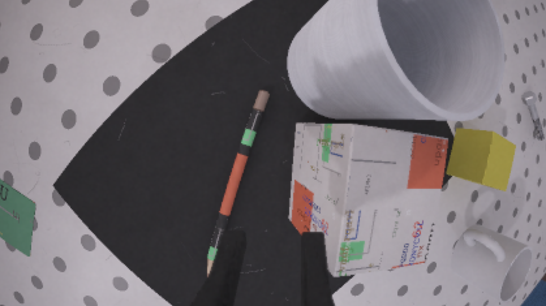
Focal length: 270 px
Aiming the tool tip at the box at (366, 193) without moving forward requires 4 cm to the right and 1 cm up.
To grasp the mug at (418, 30), the jaws have to slide right.
The lateral move that lines the hand up with the mug at (491, 267) is 20 cm to the right.
Compared with the fingertips, the block at (481, 158) sits off to the side by 17 cm to the right.
In the photo, the card at (5, 210) is found to the left of the gripper.
Centering the claw on the point at (265, 5) means moving it 1 cm to the left and 10 cm up.
Along the gripper's pointing direction, the pen at (237, 173) lies ahead of the fingertips by 8 cm.
Measured along the approach axis, the fingertips are short of the block at (481, 158) by 10 cm.
